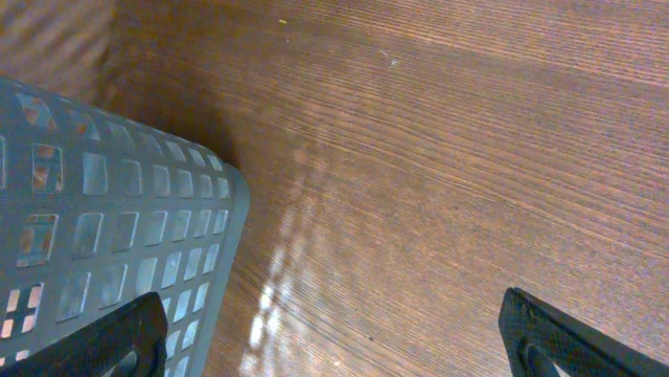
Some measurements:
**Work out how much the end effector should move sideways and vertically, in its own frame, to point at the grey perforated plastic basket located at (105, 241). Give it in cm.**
Left: 13.1 cm, down: 3.9 cm.

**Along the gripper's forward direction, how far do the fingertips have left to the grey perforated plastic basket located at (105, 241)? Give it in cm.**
8.8 cm.

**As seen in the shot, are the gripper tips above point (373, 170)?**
No.

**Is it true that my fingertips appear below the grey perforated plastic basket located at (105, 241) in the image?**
Yes.

